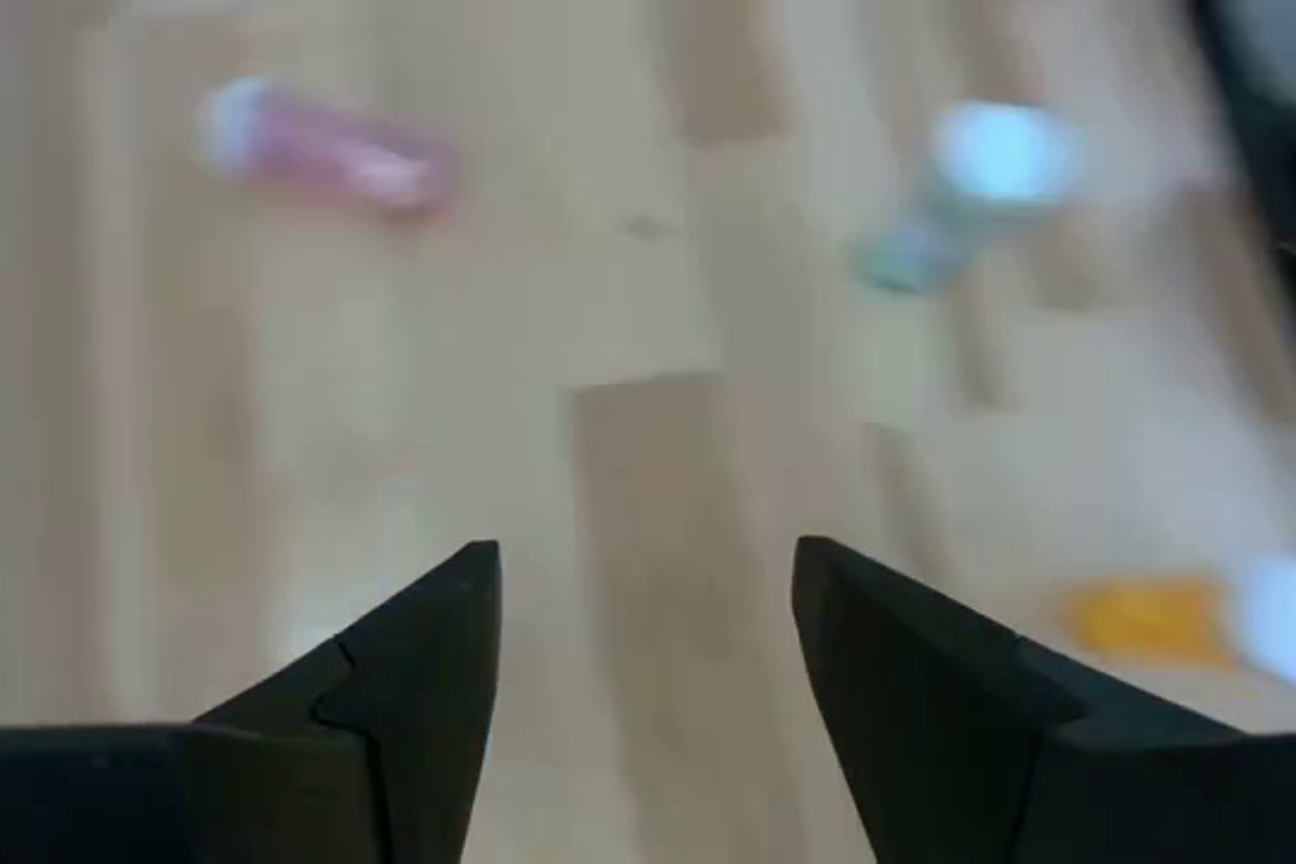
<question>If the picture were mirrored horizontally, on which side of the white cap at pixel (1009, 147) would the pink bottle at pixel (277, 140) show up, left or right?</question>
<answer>right</answer>
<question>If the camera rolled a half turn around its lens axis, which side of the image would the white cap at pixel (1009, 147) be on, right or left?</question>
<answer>left</answer>
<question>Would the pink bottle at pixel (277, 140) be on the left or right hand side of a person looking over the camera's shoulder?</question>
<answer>left</answer>
